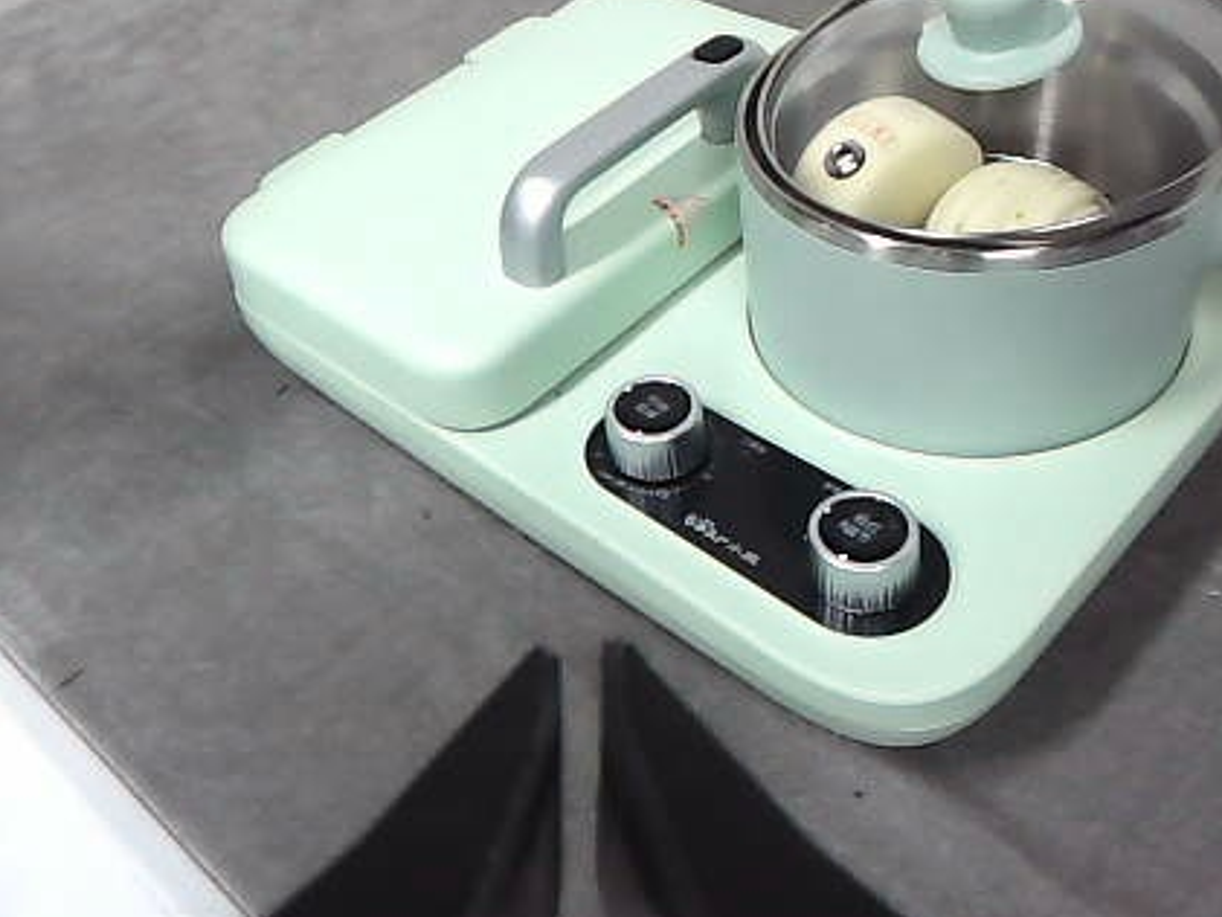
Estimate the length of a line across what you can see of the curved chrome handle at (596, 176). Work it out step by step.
True size ≈ 12.9 cm
Edge pixels: (501, 254), (756, 47)
Apparent size = √((756 - 501)² + (254 - 47)²) = 328 px
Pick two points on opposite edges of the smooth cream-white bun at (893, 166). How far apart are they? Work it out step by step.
True size ≈ 4.5 cm
Edge pixels: (830, 120), (935, 198)
Apparent size = √((935 - 830)² + (198 - 120)²) = 131 px
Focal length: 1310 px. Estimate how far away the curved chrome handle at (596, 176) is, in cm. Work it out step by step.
Depth = focal length × true size / apparent size = 1310 × 12.9 / 328 = 51.5 cm
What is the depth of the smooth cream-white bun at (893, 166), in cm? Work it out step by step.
Depth = focal length × true size / apparent size = 1310 × 4.5 / 131 = 45.0 cm
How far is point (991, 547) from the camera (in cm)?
40.2
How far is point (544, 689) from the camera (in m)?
0.114
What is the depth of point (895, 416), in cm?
42.9
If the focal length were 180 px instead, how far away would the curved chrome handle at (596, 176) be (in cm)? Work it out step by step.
Depth = focal length × true size / apparent size = 180 × 12.9 / 328 = 7.1 cm
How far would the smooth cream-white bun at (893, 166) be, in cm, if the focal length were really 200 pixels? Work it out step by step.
Depth = focal length × true size / apparent size = 200 × 4.5 / 131 = 6.9 cm
